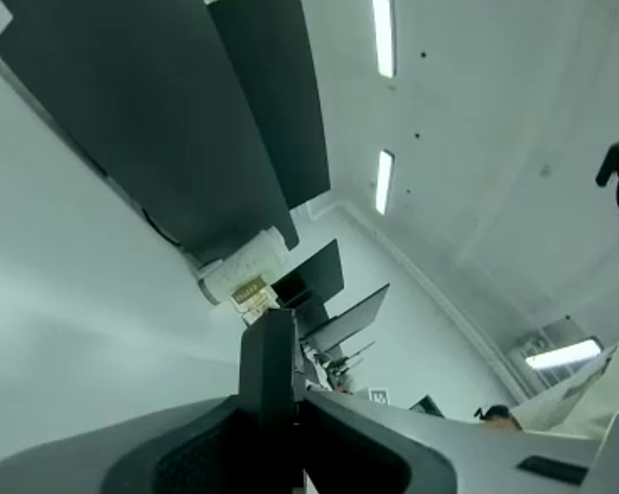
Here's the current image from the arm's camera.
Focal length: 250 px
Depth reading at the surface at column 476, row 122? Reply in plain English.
The surface at column 476, row 122 is at a depth of 2.53 m.
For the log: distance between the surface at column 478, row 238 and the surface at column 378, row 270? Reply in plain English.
The segment joining the surface at column 478, row 238 and the surface at column 378, row 270 has a length of 1.75 m.
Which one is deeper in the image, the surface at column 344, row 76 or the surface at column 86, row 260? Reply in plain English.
Between the surface at column 86, row 260 and the surface at column 344, row 76, the more distant from the lens is the surface at column 344, row 76.
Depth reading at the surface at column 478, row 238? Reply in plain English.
In camera coordinates, the surface at column 478, row 238 has a depth of 3.37 m.
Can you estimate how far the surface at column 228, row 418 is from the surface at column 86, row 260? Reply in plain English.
The vector from the surface at column 86, row 260 to the surface at column 228, row 418 has a length of 0.21 m.
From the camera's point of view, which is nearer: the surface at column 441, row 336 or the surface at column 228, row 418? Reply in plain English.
Looking at the surface at column 441, row 336 and the surface at column 228, row 418, what sits nearer the lens is the surface at column 228, row 418.
